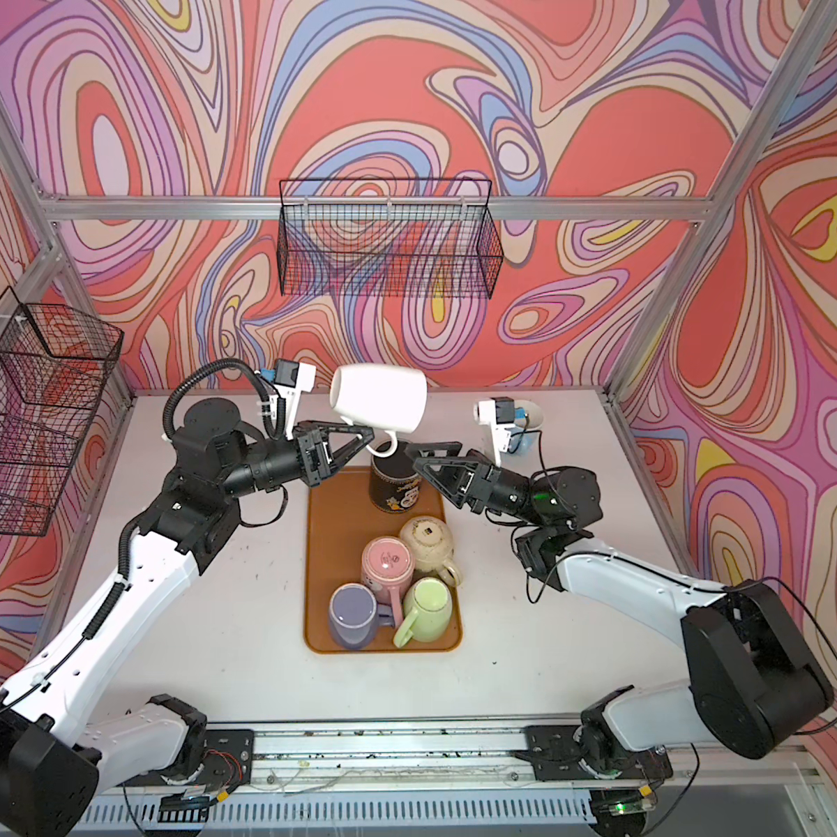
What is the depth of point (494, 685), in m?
0.829
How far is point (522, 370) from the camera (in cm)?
124.0
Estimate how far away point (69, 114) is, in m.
0.810
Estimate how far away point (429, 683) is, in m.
0.827
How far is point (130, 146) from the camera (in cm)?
85.2
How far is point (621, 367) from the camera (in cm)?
121.2
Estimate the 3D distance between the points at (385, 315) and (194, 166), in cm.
46.4
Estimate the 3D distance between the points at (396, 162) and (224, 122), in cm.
29.3
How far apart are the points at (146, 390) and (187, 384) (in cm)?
86.4
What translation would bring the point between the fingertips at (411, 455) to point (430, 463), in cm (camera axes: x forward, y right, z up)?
-4.0, 1.9, -0.9
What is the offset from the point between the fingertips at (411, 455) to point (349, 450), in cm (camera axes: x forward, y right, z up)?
-5.2, -8.1, 0.6
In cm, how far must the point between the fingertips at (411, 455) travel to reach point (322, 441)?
13.7
